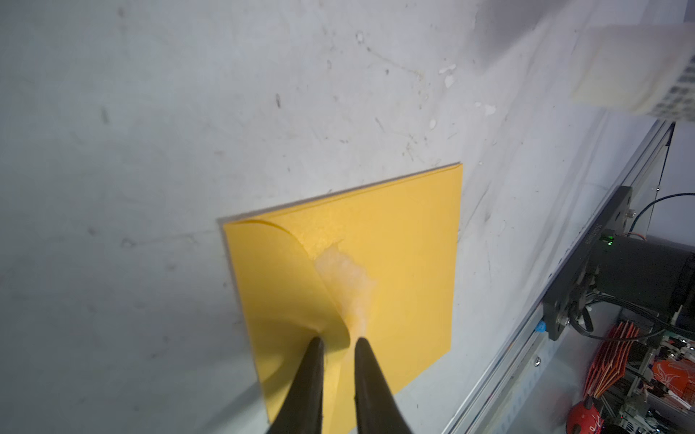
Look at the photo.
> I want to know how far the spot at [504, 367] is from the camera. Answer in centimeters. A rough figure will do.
About 22cm.
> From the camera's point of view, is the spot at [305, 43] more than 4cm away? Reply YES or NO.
YES.
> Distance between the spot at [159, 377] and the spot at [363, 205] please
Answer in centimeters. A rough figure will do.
About 8cm.
